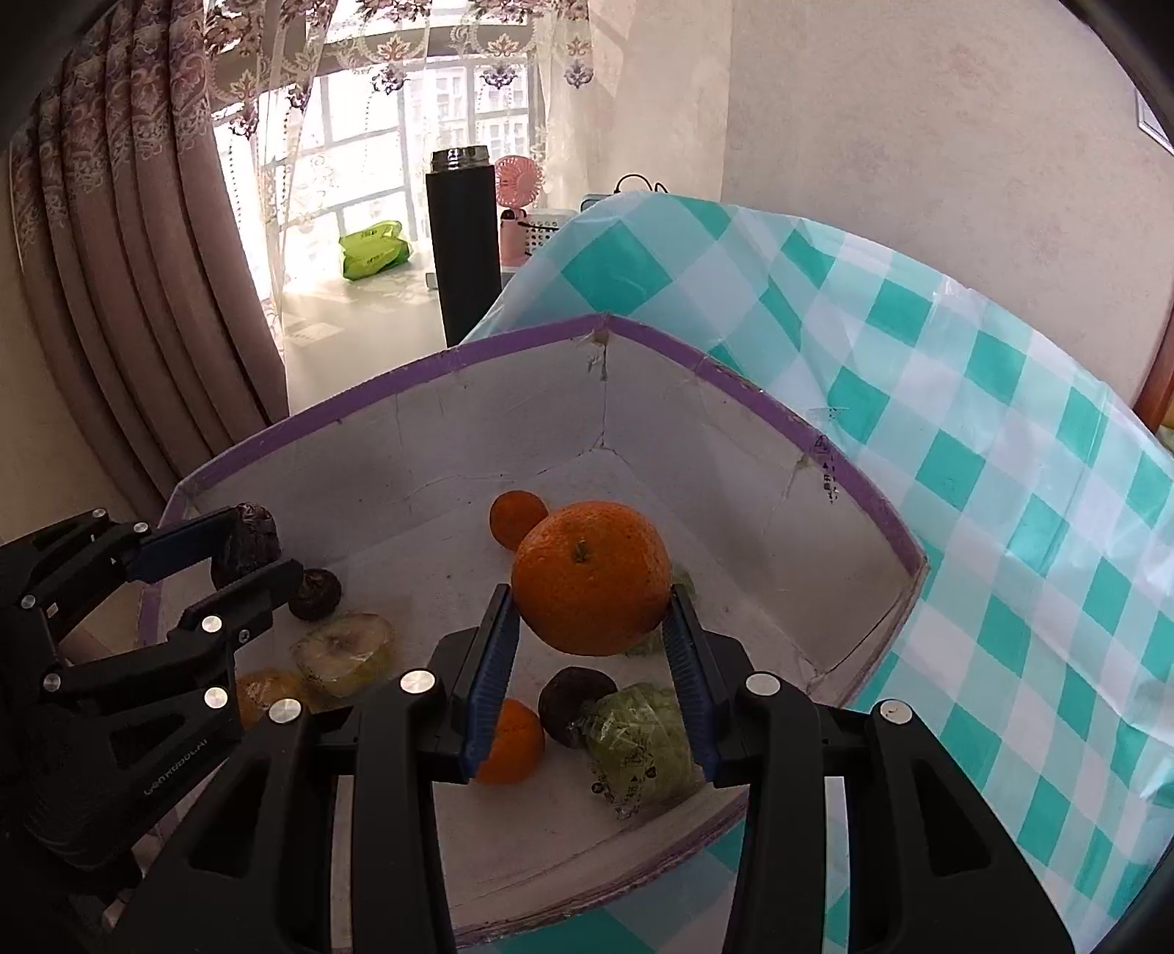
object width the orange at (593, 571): 4.0 centimetres
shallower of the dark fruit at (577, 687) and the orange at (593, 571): The orange
